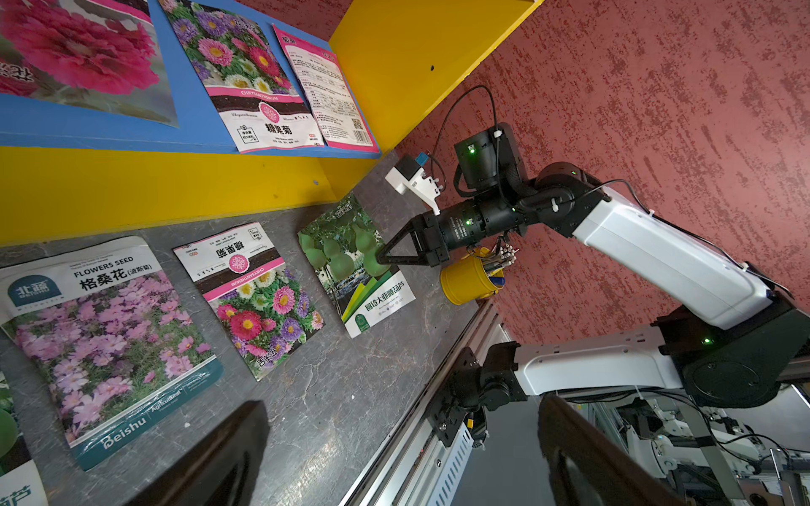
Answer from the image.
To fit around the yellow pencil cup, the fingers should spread 0.108 m.
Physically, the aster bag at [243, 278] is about 0.171 m in length.
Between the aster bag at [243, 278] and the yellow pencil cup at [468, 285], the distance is 0.445 m.
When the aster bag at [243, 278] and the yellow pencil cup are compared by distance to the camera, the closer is the aster bag.
